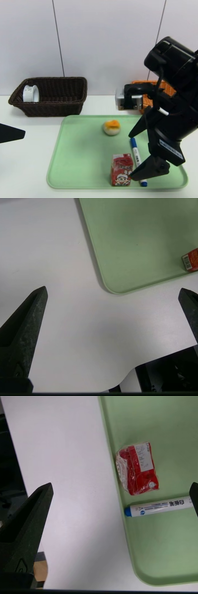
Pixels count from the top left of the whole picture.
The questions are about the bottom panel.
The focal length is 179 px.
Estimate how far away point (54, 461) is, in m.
0.265
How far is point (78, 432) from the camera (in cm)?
25.3
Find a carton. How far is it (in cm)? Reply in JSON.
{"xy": [137, 469], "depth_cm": 15.9}
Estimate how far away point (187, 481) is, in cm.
24.5
